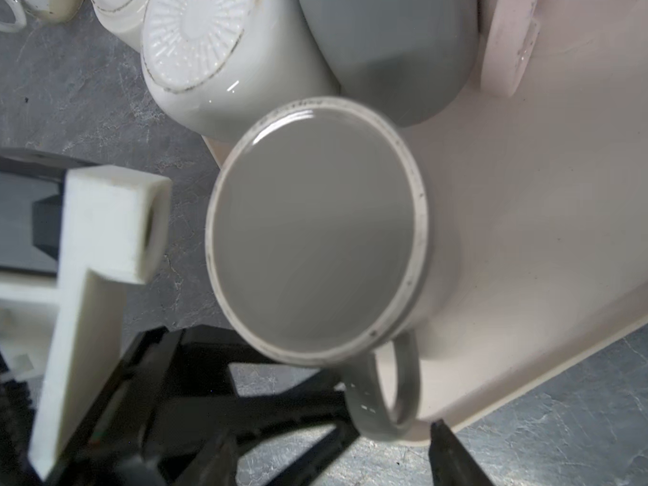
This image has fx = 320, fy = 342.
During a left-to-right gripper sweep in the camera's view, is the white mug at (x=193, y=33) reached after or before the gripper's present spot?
before
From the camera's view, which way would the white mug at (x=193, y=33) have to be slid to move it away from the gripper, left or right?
left
